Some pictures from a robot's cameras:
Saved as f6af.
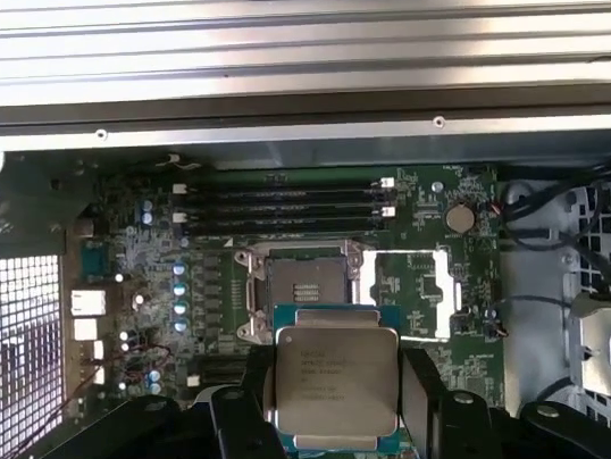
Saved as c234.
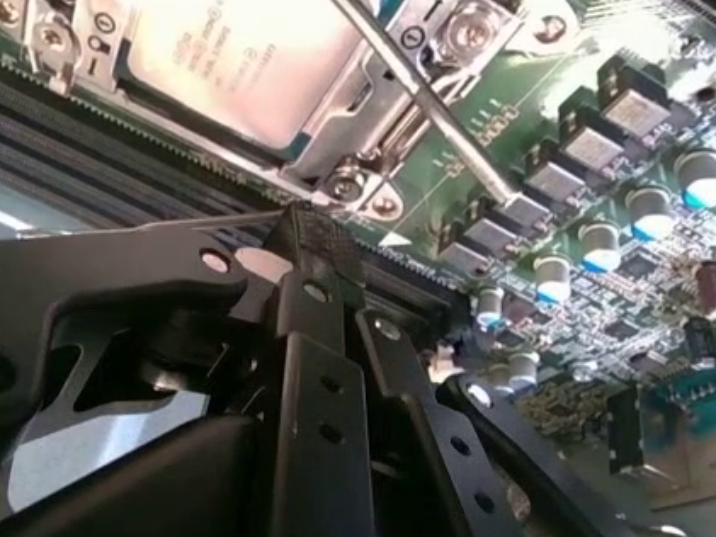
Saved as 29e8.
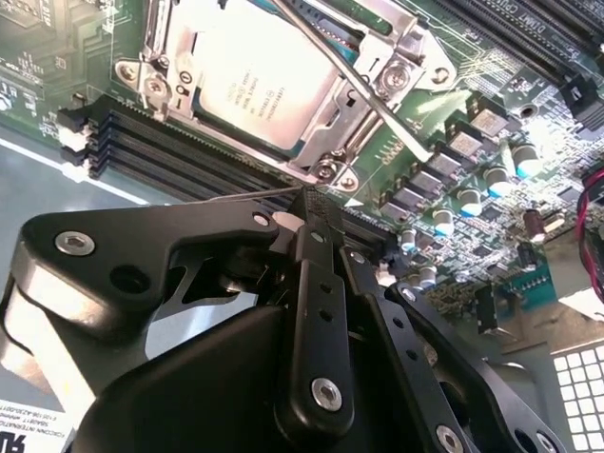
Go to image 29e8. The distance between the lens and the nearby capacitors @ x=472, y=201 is 14.6 cm.
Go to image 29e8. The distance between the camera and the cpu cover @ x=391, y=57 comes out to 11.2 cm.
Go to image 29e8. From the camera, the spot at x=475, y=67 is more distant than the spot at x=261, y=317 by 3.2 cm.
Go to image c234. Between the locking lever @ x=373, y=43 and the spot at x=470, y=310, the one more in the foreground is the locking lever @ x=373, y=43.
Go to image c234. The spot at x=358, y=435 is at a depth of 8.6 cm.
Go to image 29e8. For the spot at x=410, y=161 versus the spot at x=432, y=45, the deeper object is the spot at x=410, y=161.
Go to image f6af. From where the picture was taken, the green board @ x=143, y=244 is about 33.2 cm away.
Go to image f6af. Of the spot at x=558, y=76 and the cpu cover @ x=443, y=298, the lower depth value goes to the cpu cover @ x=443, y=298.
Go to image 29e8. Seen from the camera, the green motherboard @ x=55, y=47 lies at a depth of 13.5 cm.
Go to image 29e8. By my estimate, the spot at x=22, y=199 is 16.1 cm from the camera.
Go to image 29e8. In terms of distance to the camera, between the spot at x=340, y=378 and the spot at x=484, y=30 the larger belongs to the spot at x=484, y=30.
